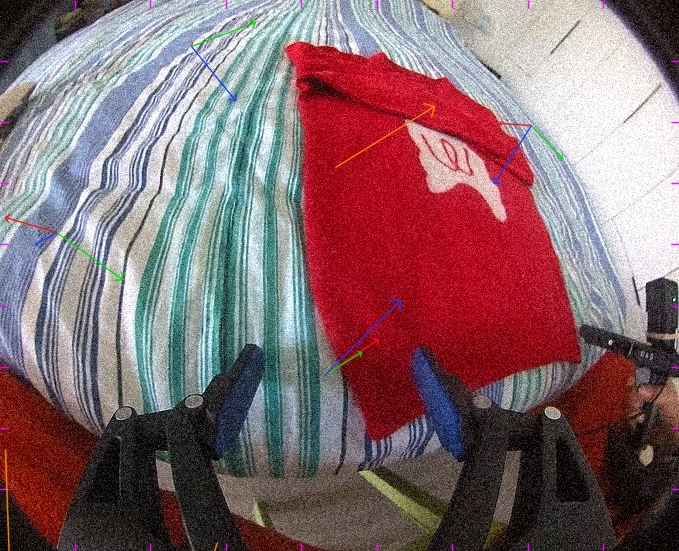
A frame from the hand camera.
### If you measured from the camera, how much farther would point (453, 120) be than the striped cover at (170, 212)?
14.0 centimeters

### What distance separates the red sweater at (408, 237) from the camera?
16.4 centimeters

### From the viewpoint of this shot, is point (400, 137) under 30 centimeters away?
yes

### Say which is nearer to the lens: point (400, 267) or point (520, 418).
point (520, 418)

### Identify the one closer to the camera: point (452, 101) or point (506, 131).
point (452, 101)

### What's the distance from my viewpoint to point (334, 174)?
16.5 centimeters

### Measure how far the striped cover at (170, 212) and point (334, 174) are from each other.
10.6 centimeters

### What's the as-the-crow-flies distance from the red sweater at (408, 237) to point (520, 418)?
12.6 centimeters

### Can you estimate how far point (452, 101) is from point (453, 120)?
8.1 centimeters

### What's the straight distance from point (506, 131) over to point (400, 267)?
46.5 centimeters

